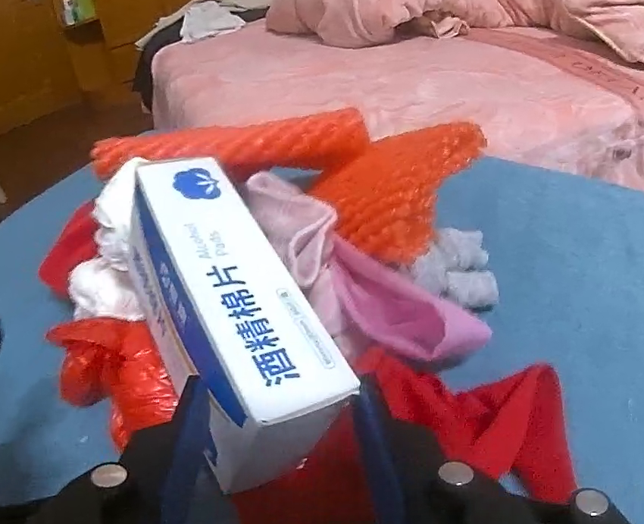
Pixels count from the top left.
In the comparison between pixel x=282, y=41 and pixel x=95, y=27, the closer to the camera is pixel x=282, y=41.
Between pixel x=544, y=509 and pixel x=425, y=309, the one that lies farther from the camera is pixel x=425, y=309.
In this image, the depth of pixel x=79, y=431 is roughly 0.177 m.
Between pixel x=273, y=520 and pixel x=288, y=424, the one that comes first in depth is pixel x=288, y=424.
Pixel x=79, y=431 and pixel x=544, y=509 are 0.186 m apart.
